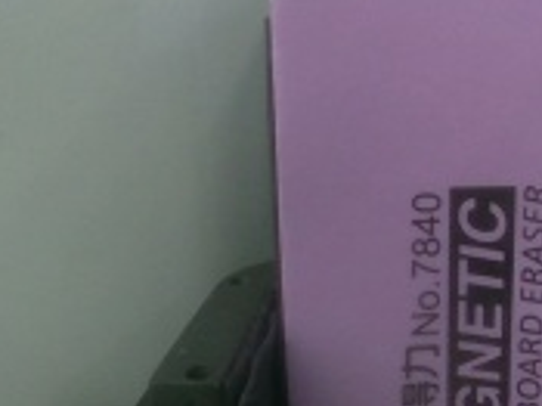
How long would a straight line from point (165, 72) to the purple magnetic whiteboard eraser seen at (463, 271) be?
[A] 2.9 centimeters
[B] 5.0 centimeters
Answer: B
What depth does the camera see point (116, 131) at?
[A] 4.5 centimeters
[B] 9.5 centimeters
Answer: B
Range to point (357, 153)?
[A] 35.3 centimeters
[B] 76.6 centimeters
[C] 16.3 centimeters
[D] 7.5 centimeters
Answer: D
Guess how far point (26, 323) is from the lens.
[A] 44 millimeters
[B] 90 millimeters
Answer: B
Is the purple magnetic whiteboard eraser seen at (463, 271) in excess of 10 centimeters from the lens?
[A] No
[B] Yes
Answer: A
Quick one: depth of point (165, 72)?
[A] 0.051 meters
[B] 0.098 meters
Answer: B
